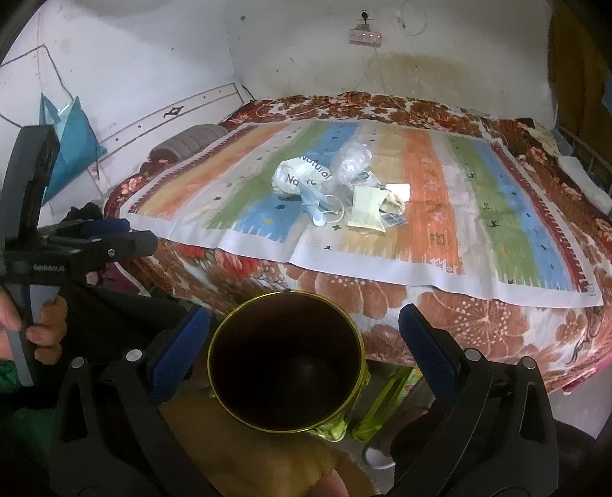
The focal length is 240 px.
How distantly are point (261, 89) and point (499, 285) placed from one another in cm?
172.4

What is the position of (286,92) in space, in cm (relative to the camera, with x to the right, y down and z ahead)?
(-11.6, -100.8, 135.3)

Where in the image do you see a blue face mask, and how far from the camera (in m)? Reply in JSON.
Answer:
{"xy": [315, 203], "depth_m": 0.415}

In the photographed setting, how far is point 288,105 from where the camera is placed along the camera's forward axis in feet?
4.155

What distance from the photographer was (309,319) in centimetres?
43.8

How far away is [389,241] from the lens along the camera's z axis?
38.3 cm

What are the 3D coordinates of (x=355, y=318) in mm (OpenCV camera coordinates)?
(86, 128, 374)

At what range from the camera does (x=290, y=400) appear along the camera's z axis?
0.443 metres

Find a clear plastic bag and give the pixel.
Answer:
(350,163)

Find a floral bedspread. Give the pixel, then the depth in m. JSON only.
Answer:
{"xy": [382, 302], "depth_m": 0.338}

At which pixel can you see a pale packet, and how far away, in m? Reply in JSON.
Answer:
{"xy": [367, 214], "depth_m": 0.386}

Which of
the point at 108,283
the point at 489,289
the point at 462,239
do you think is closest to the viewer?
the point at 489,289

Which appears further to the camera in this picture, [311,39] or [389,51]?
[311,39]

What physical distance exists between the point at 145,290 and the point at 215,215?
553 millimetres

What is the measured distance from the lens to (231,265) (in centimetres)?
44.8

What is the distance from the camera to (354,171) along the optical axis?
0.485 meters

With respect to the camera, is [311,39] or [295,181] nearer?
[295,181]

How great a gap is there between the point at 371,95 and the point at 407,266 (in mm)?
1220

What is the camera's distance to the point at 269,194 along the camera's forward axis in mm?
556

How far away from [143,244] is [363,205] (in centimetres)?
33.5

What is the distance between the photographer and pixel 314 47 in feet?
3.481
